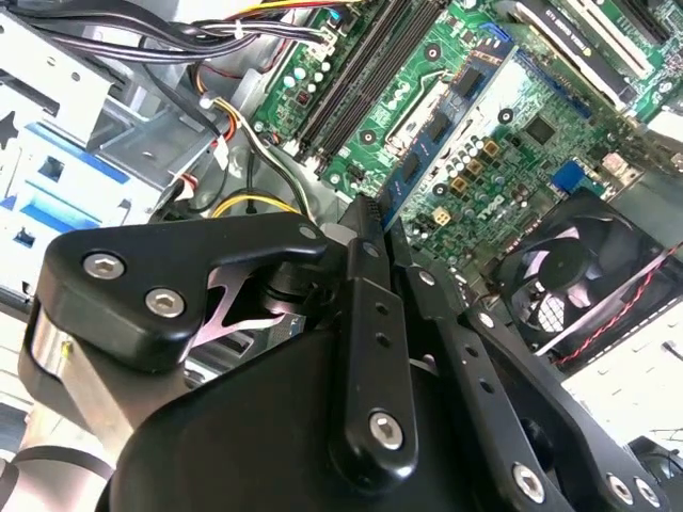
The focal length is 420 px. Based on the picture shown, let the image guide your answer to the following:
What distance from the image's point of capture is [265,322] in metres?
0.11

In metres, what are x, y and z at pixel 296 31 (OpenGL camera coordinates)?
(-0.026, 0.132, -0.252)

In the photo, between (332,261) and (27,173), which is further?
(27,173)

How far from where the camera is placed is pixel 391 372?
0.256 ft

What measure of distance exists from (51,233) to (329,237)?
149 mm

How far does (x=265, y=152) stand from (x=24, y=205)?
17.2cm

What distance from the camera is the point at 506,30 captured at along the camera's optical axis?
0.27 meters

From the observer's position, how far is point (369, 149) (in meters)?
0.34

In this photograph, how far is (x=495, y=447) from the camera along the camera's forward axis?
7.1cm

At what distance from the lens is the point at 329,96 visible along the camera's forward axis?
0.30m

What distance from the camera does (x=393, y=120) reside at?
1.057 ft

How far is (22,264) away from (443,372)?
217 millimetres

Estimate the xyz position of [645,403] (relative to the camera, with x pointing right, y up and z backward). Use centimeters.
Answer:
(36.5, -18.1, -50.0)

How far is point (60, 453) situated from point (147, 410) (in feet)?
1.48

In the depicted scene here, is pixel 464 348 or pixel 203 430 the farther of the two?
pixel 464 348

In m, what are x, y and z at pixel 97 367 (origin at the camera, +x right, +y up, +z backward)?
(-0.040, -0.019, -0.070)

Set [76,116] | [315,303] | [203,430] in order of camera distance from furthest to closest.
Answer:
1. [76,116]
2. [315,303]
3. [203,430]

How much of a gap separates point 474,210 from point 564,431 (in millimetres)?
286

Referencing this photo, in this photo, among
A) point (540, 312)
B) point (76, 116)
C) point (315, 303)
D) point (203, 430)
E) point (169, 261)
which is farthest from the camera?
point (540, 312)

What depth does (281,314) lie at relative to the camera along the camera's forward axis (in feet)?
0.37

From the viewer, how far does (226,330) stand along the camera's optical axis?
0.10 m

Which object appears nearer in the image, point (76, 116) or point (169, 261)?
point (169, 261)

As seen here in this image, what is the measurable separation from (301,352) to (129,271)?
0.116ft
